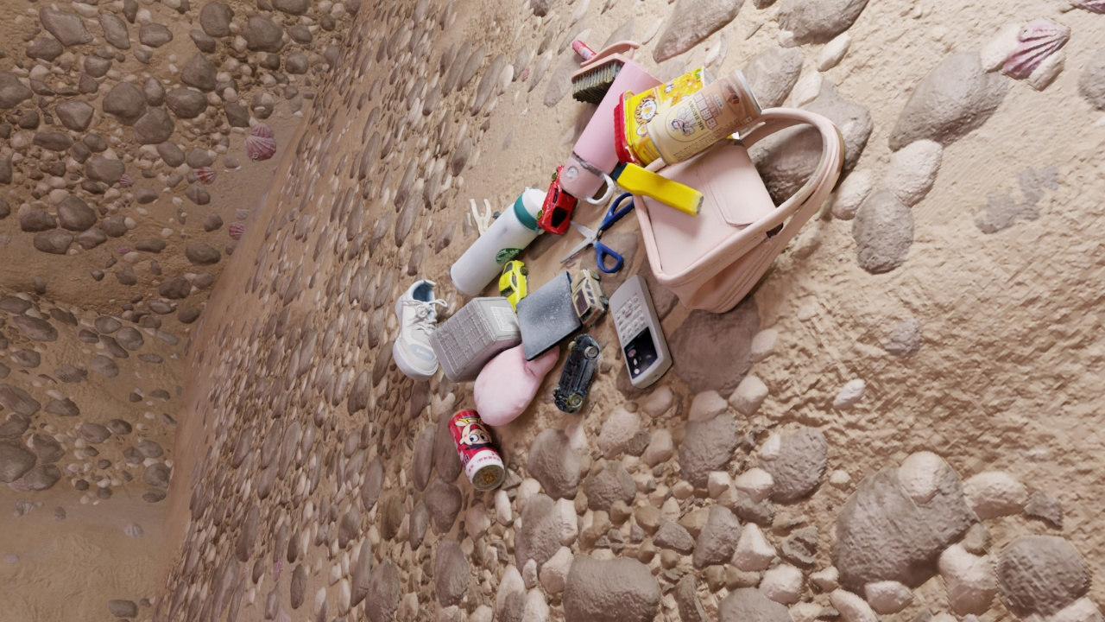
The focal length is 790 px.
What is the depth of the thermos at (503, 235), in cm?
128.5
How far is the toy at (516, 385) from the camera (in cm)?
113.8
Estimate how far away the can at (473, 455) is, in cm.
116.4
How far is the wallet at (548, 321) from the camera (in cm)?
112.1
